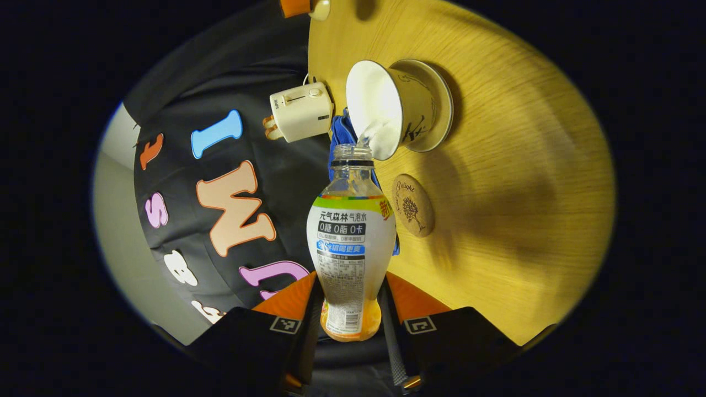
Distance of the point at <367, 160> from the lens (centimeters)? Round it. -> Somewhere near 10 centimeters.
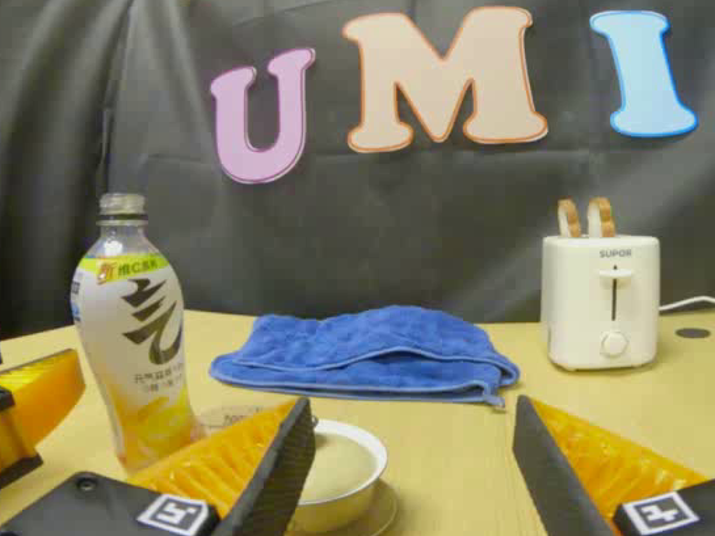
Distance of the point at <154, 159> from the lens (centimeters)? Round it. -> Somewhere near 74 centimeters.
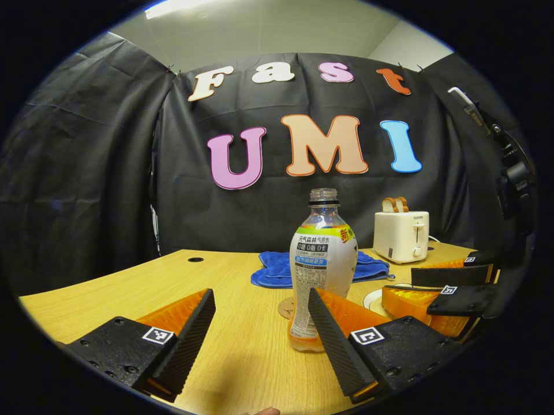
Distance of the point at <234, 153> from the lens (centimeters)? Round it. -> Somewhere near 74 centimeters.
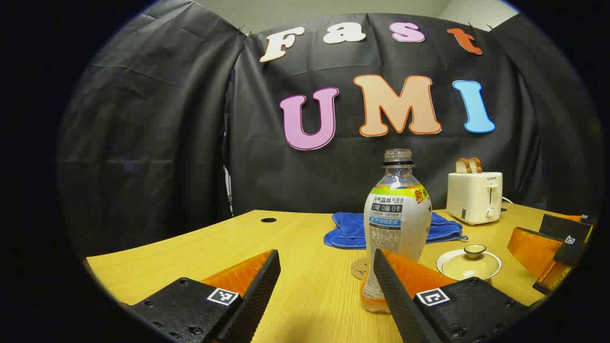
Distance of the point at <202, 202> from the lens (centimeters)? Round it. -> Somewhere near 64 centimeters.
